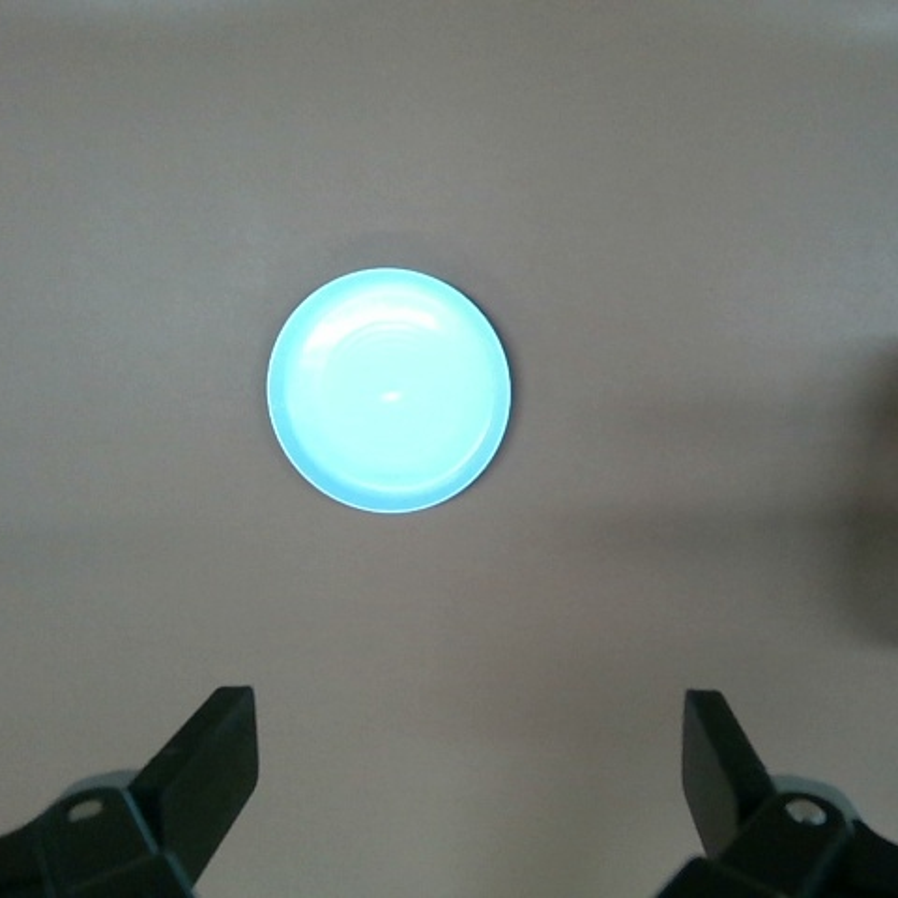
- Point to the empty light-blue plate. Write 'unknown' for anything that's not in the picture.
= <391, 390>
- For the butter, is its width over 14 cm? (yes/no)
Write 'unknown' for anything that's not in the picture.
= unknown
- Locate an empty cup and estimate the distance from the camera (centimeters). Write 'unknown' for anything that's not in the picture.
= unknown
